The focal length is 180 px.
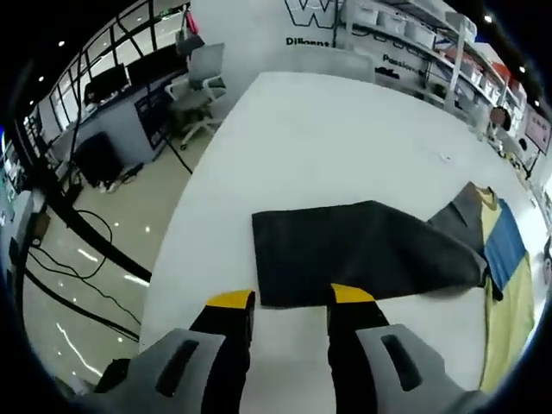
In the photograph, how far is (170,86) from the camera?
4.064 feet

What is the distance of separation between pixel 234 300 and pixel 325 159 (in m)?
0.202

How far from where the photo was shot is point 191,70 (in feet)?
4.184

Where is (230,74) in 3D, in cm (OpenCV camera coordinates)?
(-45.5, -121.0, 130.5)

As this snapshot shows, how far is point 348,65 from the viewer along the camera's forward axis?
0.690m

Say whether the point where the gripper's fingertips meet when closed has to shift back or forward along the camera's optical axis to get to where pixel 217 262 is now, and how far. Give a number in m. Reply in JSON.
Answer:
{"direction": "forward", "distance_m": 0.022}

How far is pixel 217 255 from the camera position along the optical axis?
151 mm

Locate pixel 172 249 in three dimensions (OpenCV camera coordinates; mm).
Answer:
(-105, 41, 152)

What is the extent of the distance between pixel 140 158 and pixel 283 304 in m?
1.902

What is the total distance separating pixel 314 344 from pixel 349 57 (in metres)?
1.095

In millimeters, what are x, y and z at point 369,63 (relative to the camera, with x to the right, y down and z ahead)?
(478, -771, 665)

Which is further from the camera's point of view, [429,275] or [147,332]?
[429,275]

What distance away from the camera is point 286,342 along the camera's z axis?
10.7 centimetres

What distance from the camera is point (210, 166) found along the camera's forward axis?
226mm

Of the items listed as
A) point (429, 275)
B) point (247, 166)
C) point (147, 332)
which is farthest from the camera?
point (247, 166)

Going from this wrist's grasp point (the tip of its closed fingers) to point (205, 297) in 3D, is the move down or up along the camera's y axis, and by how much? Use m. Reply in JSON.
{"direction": "down", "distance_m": 0.023}

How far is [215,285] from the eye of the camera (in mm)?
134

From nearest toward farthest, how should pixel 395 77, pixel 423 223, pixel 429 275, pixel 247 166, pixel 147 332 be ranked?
pixel 147 332
pixel 429 275
pixel 423 223
pixel 247 166
pixel 395 77

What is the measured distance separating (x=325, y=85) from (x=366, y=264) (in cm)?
57.9

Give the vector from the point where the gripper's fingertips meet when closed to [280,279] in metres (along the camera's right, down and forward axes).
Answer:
(0.003, 0.008, 0.014)

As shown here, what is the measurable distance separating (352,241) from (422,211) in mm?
115

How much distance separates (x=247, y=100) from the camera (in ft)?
1.261

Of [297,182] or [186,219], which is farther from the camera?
[297,182]

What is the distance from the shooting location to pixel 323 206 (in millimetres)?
183

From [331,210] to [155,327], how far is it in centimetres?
20.4

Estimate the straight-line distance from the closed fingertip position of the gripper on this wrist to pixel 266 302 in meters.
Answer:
0.024

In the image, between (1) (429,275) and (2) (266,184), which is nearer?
(1) (429,275)
